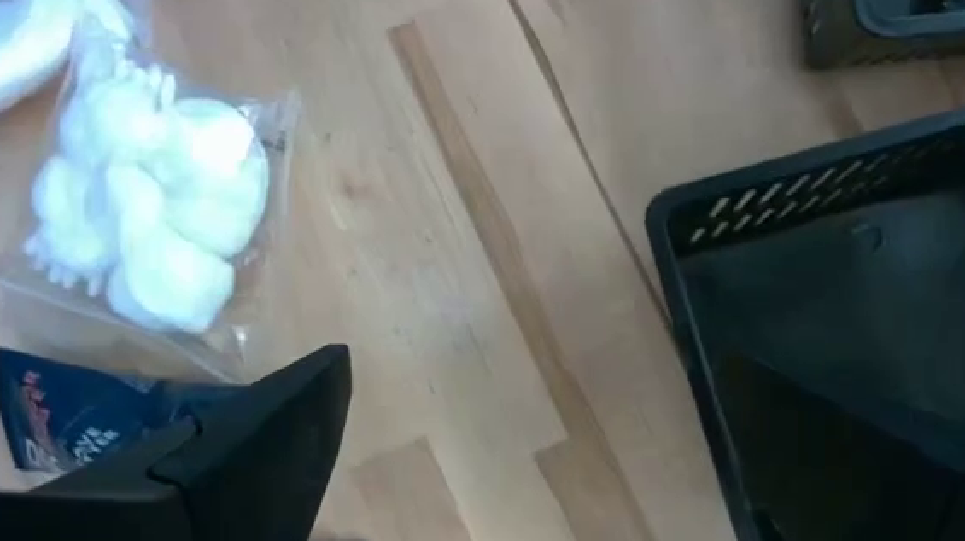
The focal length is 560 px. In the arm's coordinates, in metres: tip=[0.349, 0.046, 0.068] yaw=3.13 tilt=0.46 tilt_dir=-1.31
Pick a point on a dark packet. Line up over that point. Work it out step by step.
Dark packet: pixel (69, 427)
Going straight down, the gripper lands at: (558, 354)
Error right in the picture ≈ -0.150 m
Error up in the picture ≈ -0.023 m
Picture right, in the arm's axes = (cos(yaw), sin(yaw)) = (cos(3.13), sin(3.13)) = (-1.000, 0.012)
Picture up, in the arm's axes = (-sin(yaw), cos(yaw)) = (-0.012, -1.000)
Move = error right * picture right + error up * picture up = -0.150 * (-1.000, 0.012) + (-0.023) * (-0.012, -1.000) = (0.150, 0.021) m
Goal = tip + move = (0.349, 0.046) + (0.150, 0.021) = (0.499, 0.067) m
Length of the move = sqrt(0.150^2 + 0.021^2) = 0.151 m
Lined up before moving (within 0.02 m)? 0.151 >= 0.02, so no
